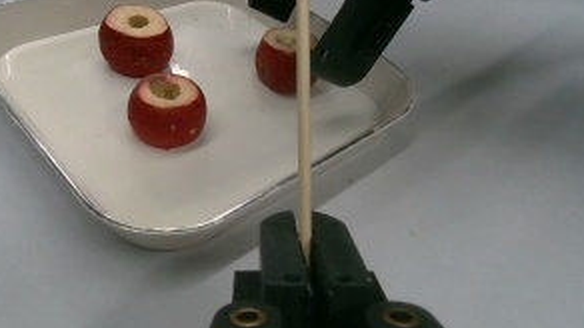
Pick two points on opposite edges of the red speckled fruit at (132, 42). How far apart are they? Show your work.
Real size ≈ 3.0 cm
Edges: (99, 42), (173, 42)
Size in the image = 173 − 99 = 74 px
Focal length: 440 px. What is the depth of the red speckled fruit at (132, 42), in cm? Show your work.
Distance from the camera = focal length × real size ÷ size in the image = 440 × 3.0 ÷ 74 = 17.8 cm
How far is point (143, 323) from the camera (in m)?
0.125
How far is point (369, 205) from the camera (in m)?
0.167
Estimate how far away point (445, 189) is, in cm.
17.9
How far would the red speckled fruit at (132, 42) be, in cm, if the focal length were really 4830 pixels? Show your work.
Distance from the camera = focal length × real size ÷ size in the image = 4830 × 3.0 ÷ 74 = 195.8 cm
